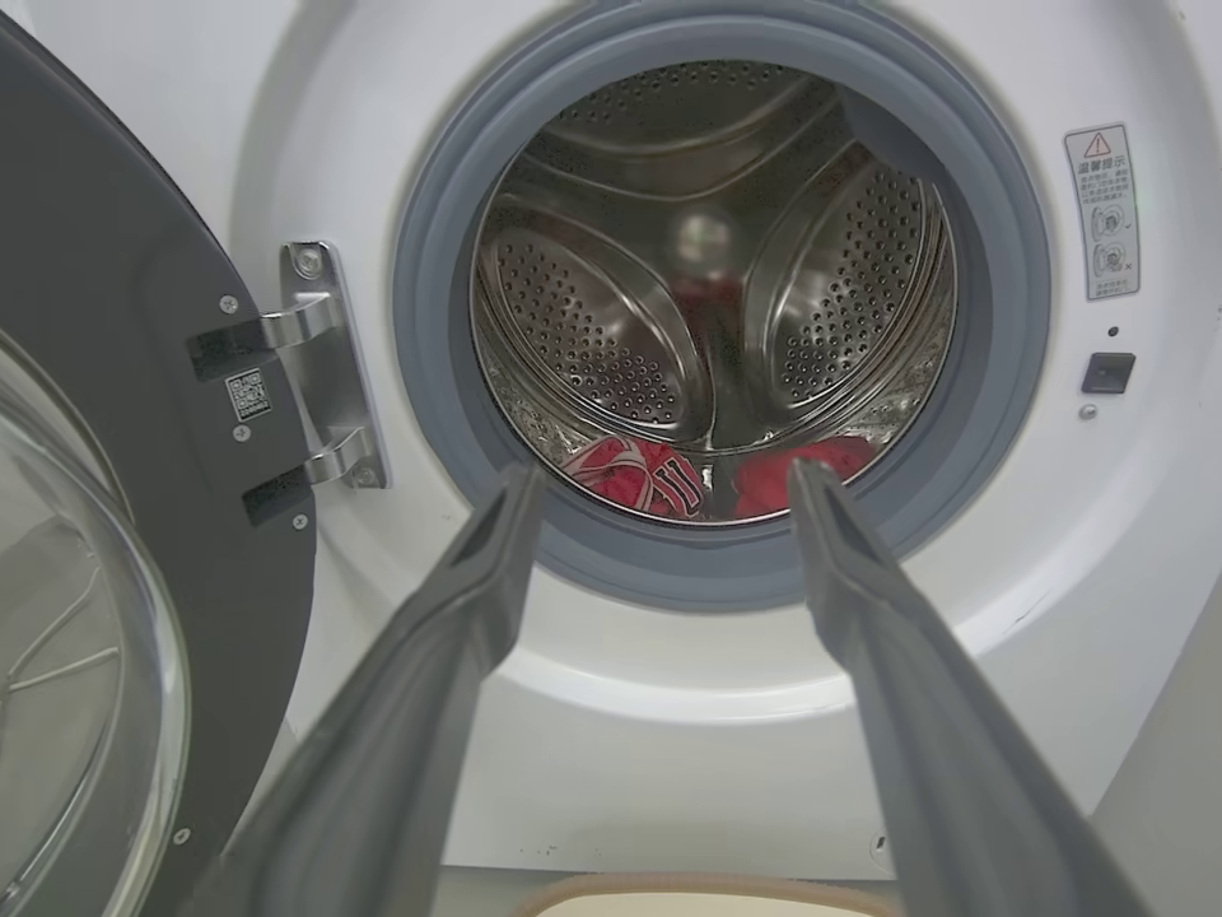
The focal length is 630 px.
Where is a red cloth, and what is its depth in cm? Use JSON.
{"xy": [628, 469], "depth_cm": 57.3}
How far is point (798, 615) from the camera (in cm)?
41.5
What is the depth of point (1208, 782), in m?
0.62
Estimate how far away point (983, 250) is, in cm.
30.5
